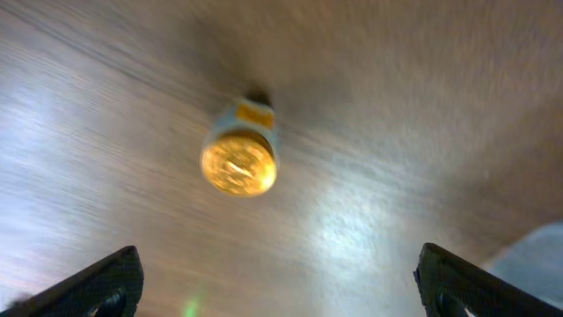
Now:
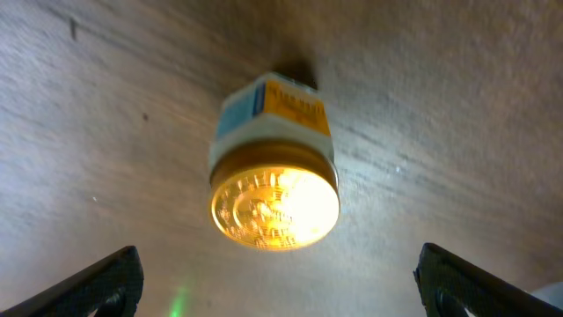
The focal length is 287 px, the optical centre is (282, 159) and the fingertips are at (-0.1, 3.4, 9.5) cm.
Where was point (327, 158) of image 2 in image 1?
[270, 142]
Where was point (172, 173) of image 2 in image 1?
[186, 167]
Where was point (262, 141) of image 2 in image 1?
[233, 131]
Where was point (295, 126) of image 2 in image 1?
[251, 123]
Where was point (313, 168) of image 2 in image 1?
[260, 143]
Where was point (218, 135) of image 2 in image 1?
[211, 132]
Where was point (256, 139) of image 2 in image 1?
[230, 130]
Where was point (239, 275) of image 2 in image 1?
[239, 257]
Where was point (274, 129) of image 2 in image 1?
[240, 125]
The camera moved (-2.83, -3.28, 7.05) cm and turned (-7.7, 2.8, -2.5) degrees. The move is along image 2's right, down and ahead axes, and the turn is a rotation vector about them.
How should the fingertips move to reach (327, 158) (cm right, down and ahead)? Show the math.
In image 1: (270, 142)
Lens distortion: small
Corrected for the turn = (270, 142) rotated by (7.7, -2.8, 2.5) degrees = (257, 102)
Shift in x = 257 − 327 = -70 px
Pixels from centre = 257 − 282 = -25 px
Depth = (focal length × move right − pixels from centre × move ahead) / shift = (287 × (-2.83) − (-25) × 7.05) / (-70) = (-812.21 − (-176.25)) / (-70) = -635.96 / (-70) = 9.1 cm
Right of the camera = (x − centre x) × depth / focal length = (327 − 282) × 9.1 / 287 = 1.4 cm
Down from the camera = (y − centre y) × depth / focal length = (158 − 159) × 9.1 / 287 = 0.0 cm
Offset = (right, down, depth) − fingertips = (1.4, 0.0, 9.1) − (-0.1, 3.4, 9.5) = (1.5, -3.4, -0.4) cm
Is that point where the fingertips would close? no
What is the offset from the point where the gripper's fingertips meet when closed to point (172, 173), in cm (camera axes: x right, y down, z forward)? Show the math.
In image 1: (186, 167)
Lens distortion: small
Corrected for the turn = (186, 167) rotated by (7.7, -2.8, 2.5) degrees = (170, 123)
Shift in y = 123 − 173 = -50 px
Pixels from centre = 123 − 159 = -36 px
Depth = (focal length × move down − pixels from centre × move ahead) / shift = (287 × (-3.28) − (-36) × 7.05) / (-50) = (-941.36 − (-253.8)) / (-50) = -687.56 / (-50) = 13.8 cm
Right of the camera = (x − centre x) × depth / focal length = (172 − 282) × 13.8 / 287 = -5.3 cm
Down from the camera = (y − centre y) × depth / focal length = (173 − 159) × 13.8 / 287 = 0.7 cm
Offset = (right, down, depth) − fingertips = (-5.3, 0.7, 13.8) − (-0.1, 3.4, 9.5) = (-5.2, -2.7, 4.3) cm
Is that point where the fingertips would close? no
